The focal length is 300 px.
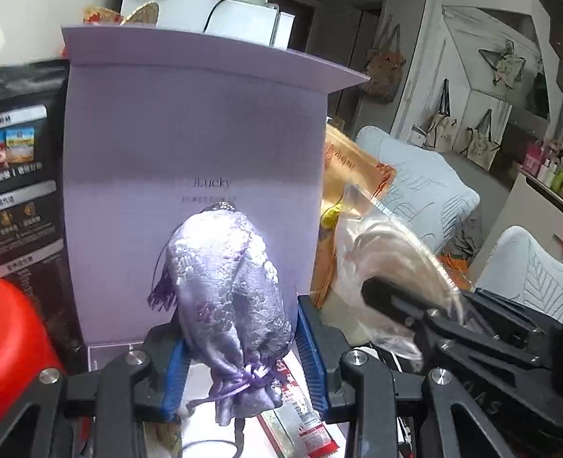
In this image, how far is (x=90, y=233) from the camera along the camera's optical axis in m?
0.179

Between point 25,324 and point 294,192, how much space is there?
0.230 meters

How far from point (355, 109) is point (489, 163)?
4.298 feet

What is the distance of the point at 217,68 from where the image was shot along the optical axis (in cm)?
19.6

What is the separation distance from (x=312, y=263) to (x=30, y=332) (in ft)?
0.818

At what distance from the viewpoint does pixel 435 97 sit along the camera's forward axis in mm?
1696

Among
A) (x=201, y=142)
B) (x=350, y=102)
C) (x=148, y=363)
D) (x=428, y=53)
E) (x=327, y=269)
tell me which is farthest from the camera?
(x=350, y=102)

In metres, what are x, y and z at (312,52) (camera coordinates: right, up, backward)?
(0.455, 2.191, -3.217)

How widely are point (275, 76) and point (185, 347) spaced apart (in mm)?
209

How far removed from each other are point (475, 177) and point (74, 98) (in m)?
2.430

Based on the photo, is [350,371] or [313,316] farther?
[313,316]

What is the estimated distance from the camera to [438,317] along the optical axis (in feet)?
0.400

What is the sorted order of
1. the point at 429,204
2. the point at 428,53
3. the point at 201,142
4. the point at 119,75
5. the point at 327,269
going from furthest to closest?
the point at 428,53, the point at 429,204, the point at 327,269, the point at 201,142, the point at 119,75

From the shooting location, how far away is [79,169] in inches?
6.49

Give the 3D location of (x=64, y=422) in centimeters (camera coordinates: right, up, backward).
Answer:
(-5.5, -5.2, -4.9)

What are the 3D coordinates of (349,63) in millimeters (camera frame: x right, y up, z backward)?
(766, 1718, -2696)

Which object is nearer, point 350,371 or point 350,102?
point 350,371

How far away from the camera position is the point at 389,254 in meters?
0.148

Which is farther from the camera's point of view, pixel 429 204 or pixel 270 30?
pixel 270 30

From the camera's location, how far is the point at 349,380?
76mm

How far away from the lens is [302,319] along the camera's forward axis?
0.340ft

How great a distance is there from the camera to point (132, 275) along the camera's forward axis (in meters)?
0.202

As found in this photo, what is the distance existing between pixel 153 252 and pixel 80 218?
6.1cm
